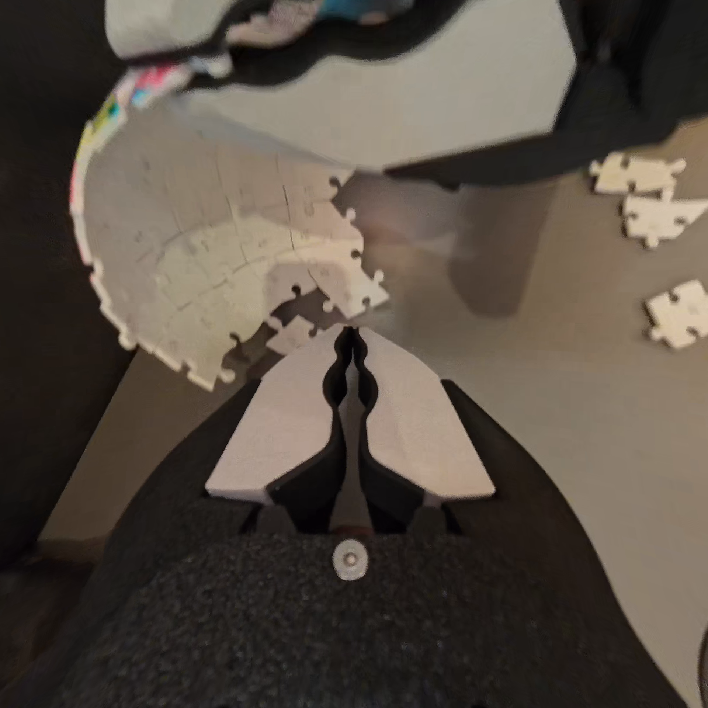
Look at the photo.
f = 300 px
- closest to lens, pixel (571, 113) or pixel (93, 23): Pixel (571, 113)
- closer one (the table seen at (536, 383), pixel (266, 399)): Pixel (266, 399)
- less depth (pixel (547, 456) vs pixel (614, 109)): Pixel (614, 109)
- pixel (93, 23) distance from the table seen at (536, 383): 10.5 inches
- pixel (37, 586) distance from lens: 6.4 inches
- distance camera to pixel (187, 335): 5.1 inches
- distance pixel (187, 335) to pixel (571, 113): 5.7 inches
